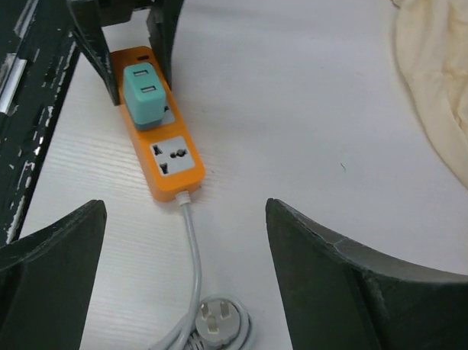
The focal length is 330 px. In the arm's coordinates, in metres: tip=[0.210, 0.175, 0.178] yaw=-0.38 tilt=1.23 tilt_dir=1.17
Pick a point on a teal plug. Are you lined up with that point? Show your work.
Teal plug: at (145, 96)
Going straight down, the gripper lands at: (176, 247)
Error right in the image ≈ -0.028 m
Error up in the image ≈ 0.110 m
Image right, in the arm's axes = (cos(yaw), sin(yaw)) = (cos(-0.38), sin(-0.38)) = (0.929, -0.371)
Image up, in the arm's axes = (-sin(yaw), cos(yaw)) = (0.371, 0.929)
Move = error right × image right + error up × image up = -0.028 × (0.929, -0.371) + 0.110 × (0.371, 0.929) = (0.015, 0.113) m
Goal = tip + move = (0.210, 0.175) + (0.015, 0.113) = (0.225, 0.288) m
Distance to move = √(0.015² + 0.113²) = 0.114 m
Lined up (within 0.02 m)? 0.114 ≥ 0.02, so no
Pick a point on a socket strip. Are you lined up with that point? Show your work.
Socket strip: at (163, 143)
Going straight down, the gripper lands at: (176, 247)
Error right in the image ≈ -0.013 m
Error up in the image ≈ 0.089 m
Image right, in the arm's axes = (cos(yaw), sin(yaw)) = (cos(-0.38), sin(-0.38)) = (0.929, -0.371)
Image up, in the arm's axes = (-sin(yaw), cos(yaw)) = (0.371, 0.929)
Move = error right × image right + error up × image up = -0.013 × (0.929, -0.371) + 0.089 × (0.371, 0.929) = (0.021, 0.088) m
Goal = tip + move = (0.210, 0.175) + (0.021, 0.088) = (0.231, 0.263) m
Distance to move = √(0.021² + 0.088²) = 0.090 m
Lined up (within 0.02 m)? 0.090 ≥ 0.02, so no
